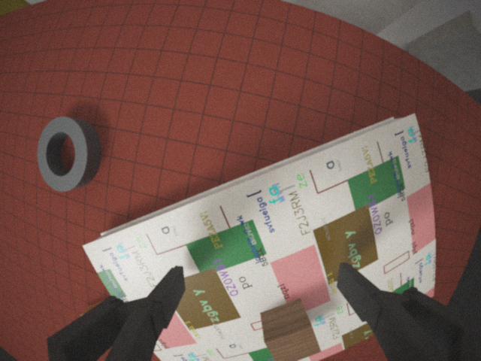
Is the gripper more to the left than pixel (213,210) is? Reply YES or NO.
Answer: NO
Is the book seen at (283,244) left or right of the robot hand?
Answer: Right
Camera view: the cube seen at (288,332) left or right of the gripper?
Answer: Right
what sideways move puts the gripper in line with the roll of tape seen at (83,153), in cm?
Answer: Left: 11.9 cm
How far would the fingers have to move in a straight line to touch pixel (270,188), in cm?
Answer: Around 5.2 cm
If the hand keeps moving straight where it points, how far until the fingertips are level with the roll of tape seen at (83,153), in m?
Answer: Around 0.012 m
